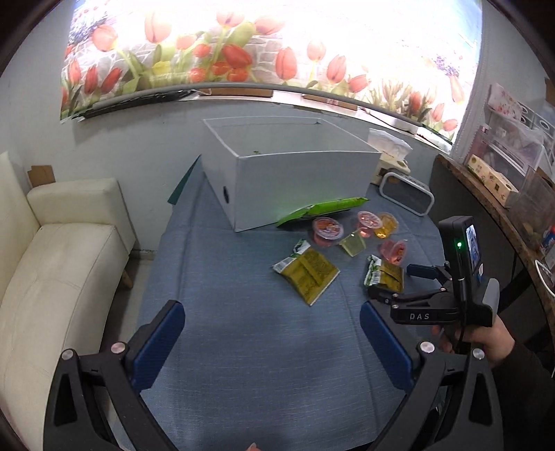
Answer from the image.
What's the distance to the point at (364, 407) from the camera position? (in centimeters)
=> The depth is 15.8 centimeters.
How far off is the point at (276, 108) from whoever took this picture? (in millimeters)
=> The depth is 529 millimeters.
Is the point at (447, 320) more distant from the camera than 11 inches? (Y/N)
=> N.
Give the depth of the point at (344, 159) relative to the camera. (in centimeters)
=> Estimated at 31.2 centimeters.
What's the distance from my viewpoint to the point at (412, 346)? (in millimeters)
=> Depth: 65 millimeters.
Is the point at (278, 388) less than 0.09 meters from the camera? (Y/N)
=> N.
